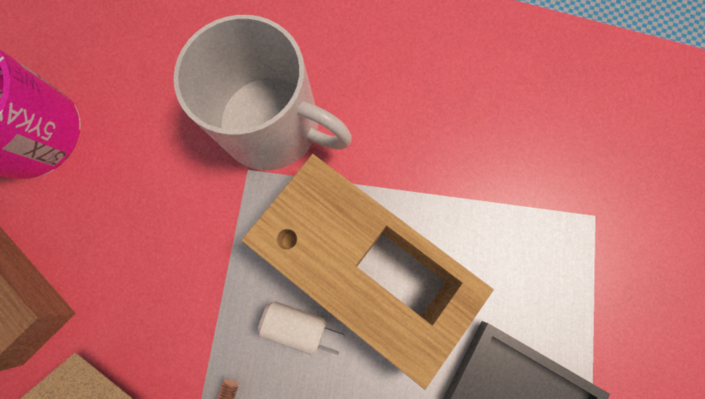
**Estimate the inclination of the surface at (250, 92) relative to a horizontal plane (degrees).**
0 deg

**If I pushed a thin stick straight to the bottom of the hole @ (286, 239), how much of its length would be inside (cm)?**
2.0 centimetres

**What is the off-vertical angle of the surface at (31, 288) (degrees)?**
0 deg

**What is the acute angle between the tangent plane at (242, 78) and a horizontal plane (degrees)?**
90 deg

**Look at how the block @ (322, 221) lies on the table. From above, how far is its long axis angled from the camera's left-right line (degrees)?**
38 deg

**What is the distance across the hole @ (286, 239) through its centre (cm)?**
1.4 centimetres

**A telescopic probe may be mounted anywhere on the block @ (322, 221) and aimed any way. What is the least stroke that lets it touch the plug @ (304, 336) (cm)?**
1.0 centimetres

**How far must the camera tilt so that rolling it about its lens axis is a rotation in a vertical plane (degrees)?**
78 deg

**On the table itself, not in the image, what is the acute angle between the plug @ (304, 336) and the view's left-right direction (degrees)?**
18 deg

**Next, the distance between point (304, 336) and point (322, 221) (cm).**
8.2 centimetres

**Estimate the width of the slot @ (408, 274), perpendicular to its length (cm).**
3.4 centimetres

